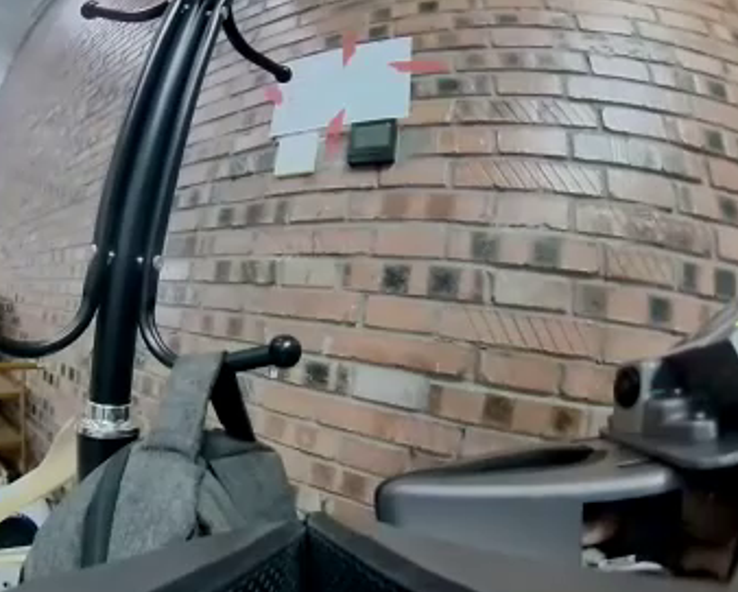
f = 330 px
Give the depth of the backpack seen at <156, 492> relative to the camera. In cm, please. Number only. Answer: 11.4
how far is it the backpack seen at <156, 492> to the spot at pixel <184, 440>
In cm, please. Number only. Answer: 3.0
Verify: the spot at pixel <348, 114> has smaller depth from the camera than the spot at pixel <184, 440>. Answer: No.
